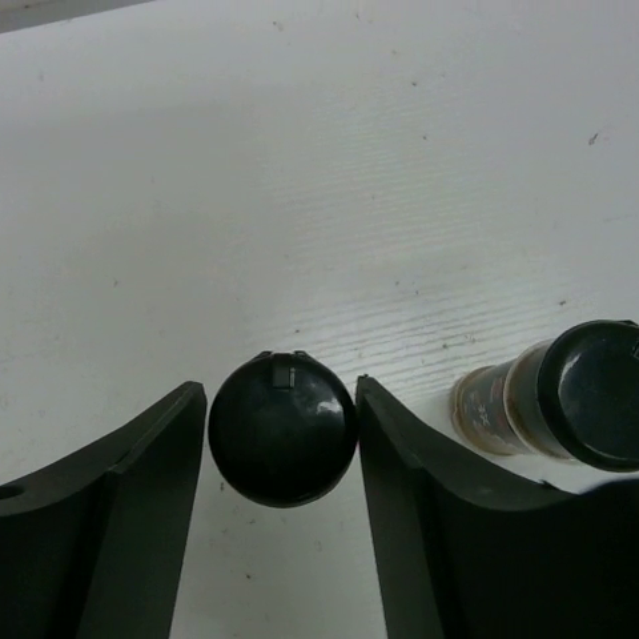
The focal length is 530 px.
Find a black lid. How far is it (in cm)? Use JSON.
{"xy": [615, 396], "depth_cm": 13.8}
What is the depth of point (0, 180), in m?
0.275
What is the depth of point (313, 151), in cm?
27.2
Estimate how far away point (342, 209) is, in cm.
26.4
